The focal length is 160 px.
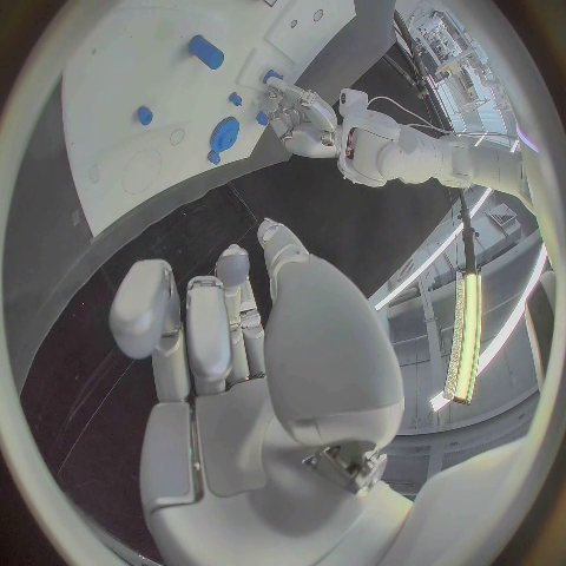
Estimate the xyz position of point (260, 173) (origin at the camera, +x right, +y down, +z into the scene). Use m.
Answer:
(-0.115, -0.565, 0.932)

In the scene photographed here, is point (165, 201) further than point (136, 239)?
No

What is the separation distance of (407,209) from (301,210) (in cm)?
78.8

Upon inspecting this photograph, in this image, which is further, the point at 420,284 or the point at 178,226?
the point at 420,284

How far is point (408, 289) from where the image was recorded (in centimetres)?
217.4

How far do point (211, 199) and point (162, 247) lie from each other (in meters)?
0.390

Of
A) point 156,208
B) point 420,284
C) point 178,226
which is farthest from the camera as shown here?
point 420,284

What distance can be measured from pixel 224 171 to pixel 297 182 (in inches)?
26.78

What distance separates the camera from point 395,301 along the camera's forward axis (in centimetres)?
232.3

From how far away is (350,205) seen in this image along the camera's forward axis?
92.9 centimetres

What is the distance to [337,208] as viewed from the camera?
0.952m

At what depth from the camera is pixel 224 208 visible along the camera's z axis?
932mm

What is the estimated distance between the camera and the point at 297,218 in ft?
3.374

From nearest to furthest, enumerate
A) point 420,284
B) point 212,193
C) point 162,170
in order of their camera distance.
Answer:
point 162,170 < point 212,193 < point 420,284

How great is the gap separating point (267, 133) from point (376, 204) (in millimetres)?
878

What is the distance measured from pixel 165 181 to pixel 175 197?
6.4 centimetres

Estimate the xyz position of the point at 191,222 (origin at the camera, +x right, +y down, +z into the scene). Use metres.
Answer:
(-0.473, -0.267, 0.773)

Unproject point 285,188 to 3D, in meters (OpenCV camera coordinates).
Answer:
(0.053, -0.489, 0.953)

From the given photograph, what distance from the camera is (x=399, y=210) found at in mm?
882

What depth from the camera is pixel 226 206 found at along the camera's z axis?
3.096ft

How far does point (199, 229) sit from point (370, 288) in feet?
4.161

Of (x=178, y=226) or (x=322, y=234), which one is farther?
(x=322, y=234)

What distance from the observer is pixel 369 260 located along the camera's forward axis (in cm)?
106.4
